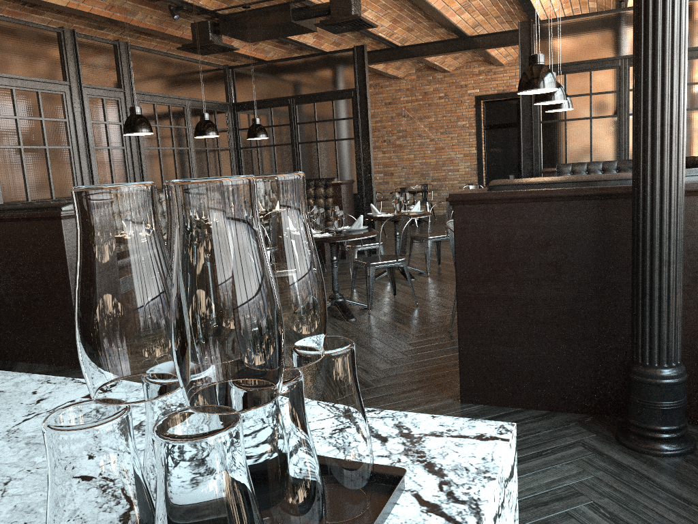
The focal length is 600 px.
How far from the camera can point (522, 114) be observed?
26.9 feet

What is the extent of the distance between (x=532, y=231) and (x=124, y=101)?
6.22 m

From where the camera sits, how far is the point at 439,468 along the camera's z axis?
2.76ft

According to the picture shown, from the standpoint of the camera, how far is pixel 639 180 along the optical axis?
256 centimetres

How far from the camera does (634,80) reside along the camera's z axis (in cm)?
253

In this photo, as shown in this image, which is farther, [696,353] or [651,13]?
[696,353]

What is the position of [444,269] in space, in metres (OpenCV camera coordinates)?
(1.19, 0.10, 7.53)

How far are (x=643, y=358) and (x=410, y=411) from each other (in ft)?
3.97

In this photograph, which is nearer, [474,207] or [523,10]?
[474,207]

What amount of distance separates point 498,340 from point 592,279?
1.88ft

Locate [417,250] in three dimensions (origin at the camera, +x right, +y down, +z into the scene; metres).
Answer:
(1.06, -0.17, 9.35)

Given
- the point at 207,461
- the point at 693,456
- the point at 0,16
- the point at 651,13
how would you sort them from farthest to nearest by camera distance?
1. the point at 0,16
2. the point at 693,456
3. the point at 651,13
4. the point at 207,461

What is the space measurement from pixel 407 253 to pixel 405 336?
14.8ft

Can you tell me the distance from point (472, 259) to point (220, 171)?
23.2 ft

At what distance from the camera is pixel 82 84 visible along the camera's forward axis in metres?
6.99

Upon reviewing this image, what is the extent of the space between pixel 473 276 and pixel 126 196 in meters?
2.78

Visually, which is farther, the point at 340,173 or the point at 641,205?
the point at 340,173

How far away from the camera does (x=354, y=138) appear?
9116 mm

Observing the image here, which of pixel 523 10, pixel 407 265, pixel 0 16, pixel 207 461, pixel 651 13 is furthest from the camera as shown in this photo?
pixel 523 10

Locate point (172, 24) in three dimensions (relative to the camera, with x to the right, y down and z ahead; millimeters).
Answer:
(-2605, -3502, 8936)

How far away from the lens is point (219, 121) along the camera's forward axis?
9535 millimetres

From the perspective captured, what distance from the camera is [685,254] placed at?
279 cm

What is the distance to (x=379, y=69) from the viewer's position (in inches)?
543
